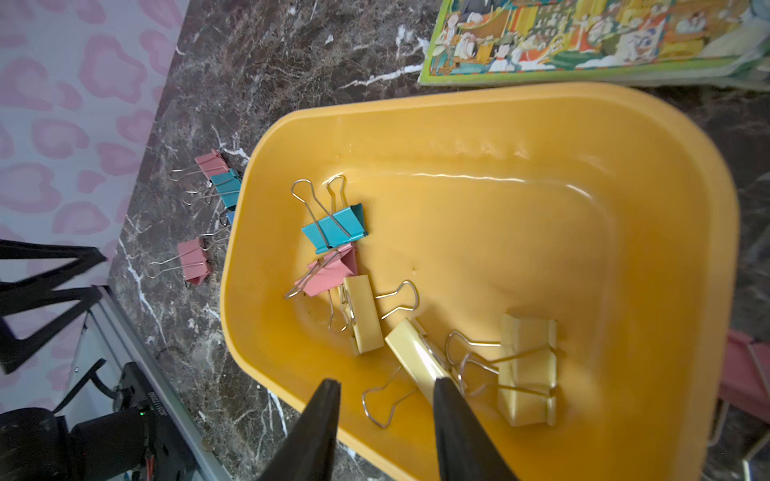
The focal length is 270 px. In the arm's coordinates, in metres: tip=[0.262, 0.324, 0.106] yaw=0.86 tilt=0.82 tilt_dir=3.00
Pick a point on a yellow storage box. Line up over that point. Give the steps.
Yellow storage box: pixel (625, 188)
Where the gripper would land: (444, 359)
Offset right in the picture ≈ 0.089 m
Offset up in the picture ≈ 0.079 m
Picture right, in the arm's axes = (cos(yaw), sin(yaw)) = (cos(0.86), sin(0.86)) = (0.652, 0.758)
Picture up, in the arm's axes = (-sin(yaw), cos(yaw)) = (-0.758, 0.652)
Move = offset right * picture right + offset up * picture up = 0.089 * (0.652, 0.758) + 0.079 * (-0.758, 0.652) = (-0.002, 0.119) m
Target = tip + move = (0.262, 0.324) + (-0.002, 0.119) = (0.260, 0.443) m
Distance to move = sqrt((-0.002)^2 + 0.119^2) = 0.119 m
Already lined up (within 0.02 m)? 0.119 >= 0.02, so no
